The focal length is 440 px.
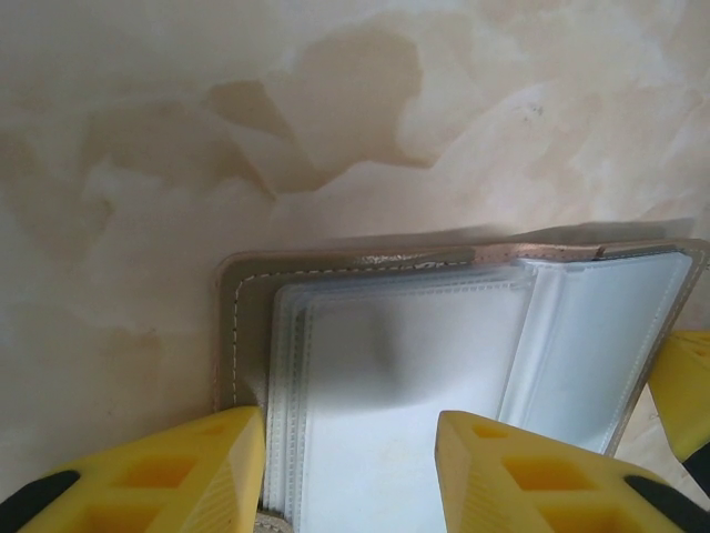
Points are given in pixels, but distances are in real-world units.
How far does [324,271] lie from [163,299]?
3.1 centimetres

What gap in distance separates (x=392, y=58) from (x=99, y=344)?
74 mm

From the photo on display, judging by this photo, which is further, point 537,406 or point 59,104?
point 537,406

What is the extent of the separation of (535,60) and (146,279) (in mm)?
91

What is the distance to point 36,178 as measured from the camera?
63 mm

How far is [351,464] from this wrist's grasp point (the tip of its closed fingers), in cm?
1.8

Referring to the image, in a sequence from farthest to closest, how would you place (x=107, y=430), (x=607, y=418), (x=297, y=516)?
(x=607, y=418), (x=297, y=516), (x=107, y=430)

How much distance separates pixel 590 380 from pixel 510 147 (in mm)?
84

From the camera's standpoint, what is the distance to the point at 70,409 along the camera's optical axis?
7.8 centimetres

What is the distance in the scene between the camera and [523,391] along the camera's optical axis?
0.407 ft

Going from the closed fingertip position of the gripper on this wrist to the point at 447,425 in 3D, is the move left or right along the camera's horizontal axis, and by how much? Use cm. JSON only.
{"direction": "right", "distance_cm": 1.9}

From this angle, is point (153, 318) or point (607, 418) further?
point (607, 418)

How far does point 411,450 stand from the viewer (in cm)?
11.3

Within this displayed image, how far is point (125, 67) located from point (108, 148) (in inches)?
0.48

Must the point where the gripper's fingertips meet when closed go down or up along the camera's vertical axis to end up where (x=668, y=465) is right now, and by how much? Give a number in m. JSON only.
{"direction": "down", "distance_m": 0.070}

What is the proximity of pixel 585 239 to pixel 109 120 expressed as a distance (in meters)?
0.121

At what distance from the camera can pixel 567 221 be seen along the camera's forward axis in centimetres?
11.9

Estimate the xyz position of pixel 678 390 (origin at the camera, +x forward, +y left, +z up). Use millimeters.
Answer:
(150, -115, -42)

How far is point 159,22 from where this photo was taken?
0.205 feet

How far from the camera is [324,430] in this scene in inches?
3.89

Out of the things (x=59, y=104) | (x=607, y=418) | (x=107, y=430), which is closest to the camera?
(x=59, y=104)

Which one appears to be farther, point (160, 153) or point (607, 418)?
point (607, 418)

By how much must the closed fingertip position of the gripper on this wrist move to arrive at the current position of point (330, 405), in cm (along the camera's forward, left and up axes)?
(0.3, 0.5, 0.4)

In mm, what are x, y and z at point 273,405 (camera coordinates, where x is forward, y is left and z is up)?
(92, 16, -29)

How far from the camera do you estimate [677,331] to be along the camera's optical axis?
0.162m

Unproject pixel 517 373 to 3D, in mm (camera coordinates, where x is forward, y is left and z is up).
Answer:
(120, -47, -29)

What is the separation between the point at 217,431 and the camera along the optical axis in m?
0.079
